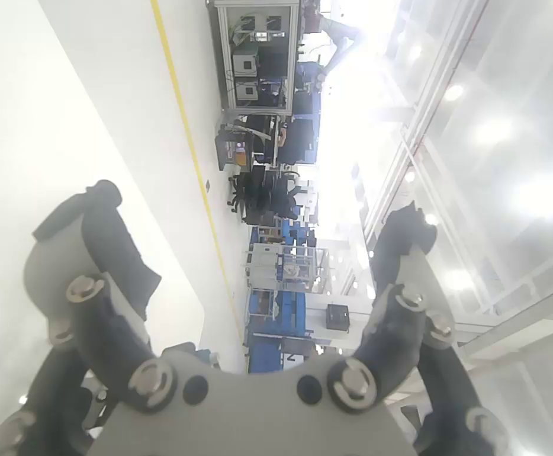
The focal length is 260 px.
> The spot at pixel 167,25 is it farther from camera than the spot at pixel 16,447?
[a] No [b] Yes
b
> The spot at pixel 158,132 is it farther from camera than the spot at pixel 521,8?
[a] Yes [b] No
b
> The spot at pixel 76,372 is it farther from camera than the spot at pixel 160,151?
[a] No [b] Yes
a
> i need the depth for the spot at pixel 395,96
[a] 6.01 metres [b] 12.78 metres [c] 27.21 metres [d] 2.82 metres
a
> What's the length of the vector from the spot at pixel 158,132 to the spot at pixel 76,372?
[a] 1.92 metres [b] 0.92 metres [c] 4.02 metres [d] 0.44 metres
a
